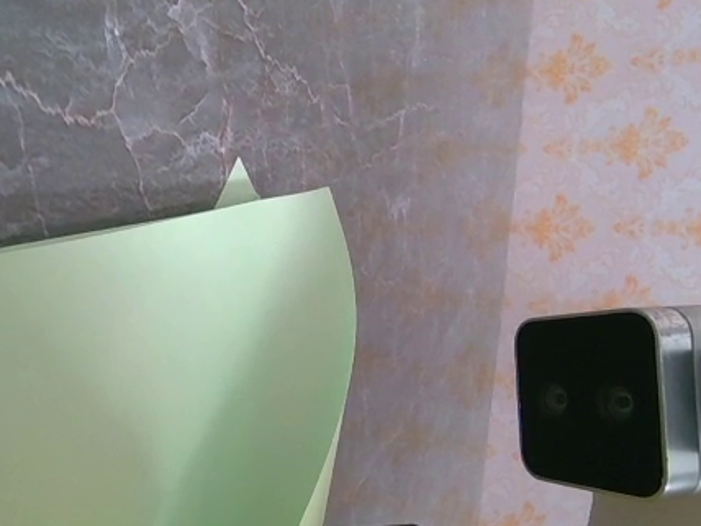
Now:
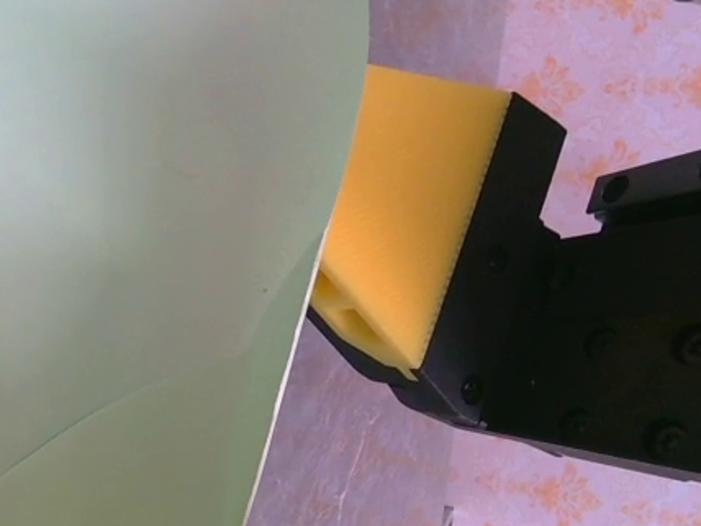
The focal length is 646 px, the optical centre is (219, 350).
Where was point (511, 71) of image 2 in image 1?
[524, 207]
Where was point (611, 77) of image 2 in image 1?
[620, 218]
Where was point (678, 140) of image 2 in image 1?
[688, 279]
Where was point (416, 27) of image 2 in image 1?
[432, 240]
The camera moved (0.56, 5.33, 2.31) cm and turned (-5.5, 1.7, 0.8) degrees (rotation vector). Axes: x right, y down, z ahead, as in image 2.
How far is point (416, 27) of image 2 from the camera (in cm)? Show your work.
Match in image 1: (432, 240)
Lens distortion: small
Corrected for the turn = (432, 240) rotated by (5.5, -1.7, -0.8) degrees = (413, 173)
Disparity in y = 173 − 27 = 146 px
Pixels from centre = 173 − 350 = -177 px
Depth = (focal length × move down − pixels from centre × move ahead) / disparity = (646 × 5.33 − (-177) × 2.31) / 146 = (3443.18 − (-408.87)) / 146 = 3852.05 / 146 = 26.4 cm
